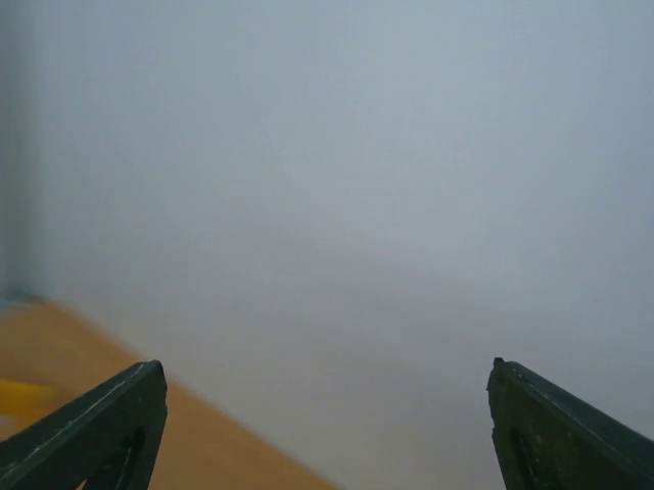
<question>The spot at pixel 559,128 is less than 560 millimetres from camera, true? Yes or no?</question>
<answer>yes</answer>
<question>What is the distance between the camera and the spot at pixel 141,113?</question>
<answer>621 millimetres or so.</answer>
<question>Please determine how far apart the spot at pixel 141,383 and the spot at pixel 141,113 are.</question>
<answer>They're about 635 millimetres apart.</answer>
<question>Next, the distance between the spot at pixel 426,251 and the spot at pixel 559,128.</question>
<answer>Approximately 183 millimetres.</answer>
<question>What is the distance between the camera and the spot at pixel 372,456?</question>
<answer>588 millimetres, roughly.</answer>
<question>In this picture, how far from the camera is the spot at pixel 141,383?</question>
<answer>About 82 millimetres.</answer>
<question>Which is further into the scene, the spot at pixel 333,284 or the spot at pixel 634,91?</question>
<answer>That would be the spot at pixel 333,284.</answer>
